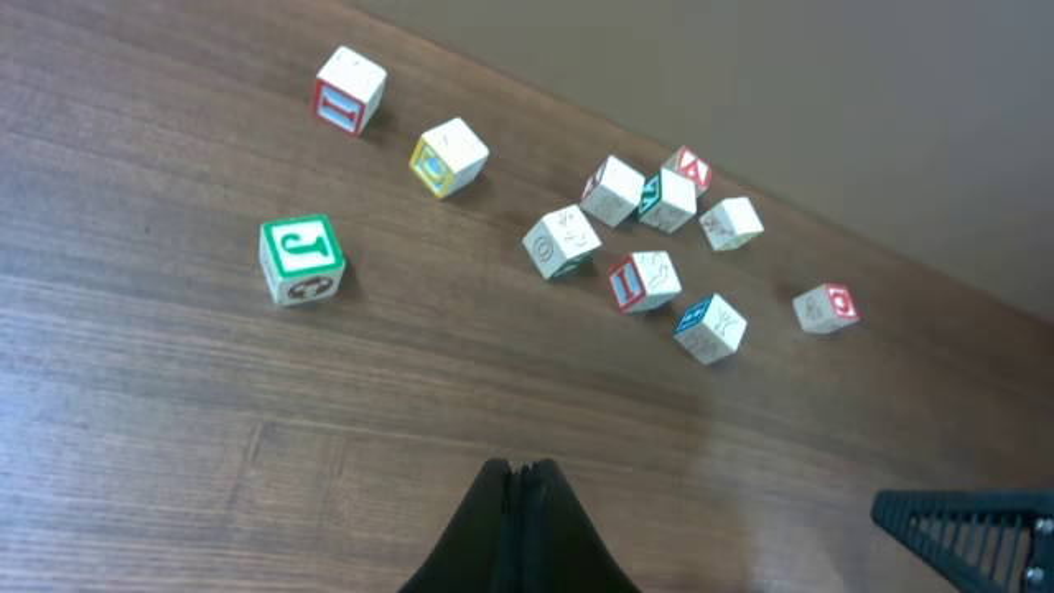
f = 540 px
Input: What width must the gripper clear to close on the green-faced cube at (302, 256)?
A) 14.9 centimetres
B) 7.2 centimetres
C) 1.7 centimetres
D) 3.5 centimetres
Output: D)
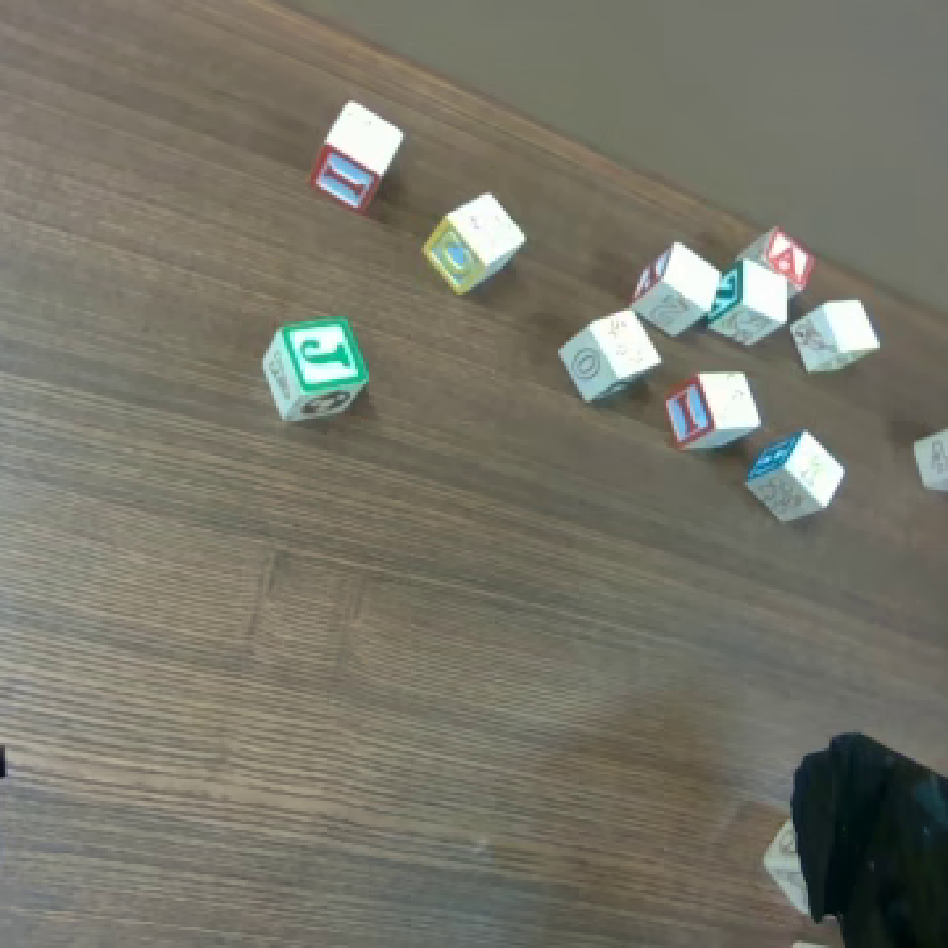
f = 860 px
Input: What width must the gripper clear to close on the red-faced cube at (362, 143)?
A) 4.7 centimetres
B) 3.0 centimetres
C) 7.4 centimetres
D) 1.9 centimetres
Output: B)
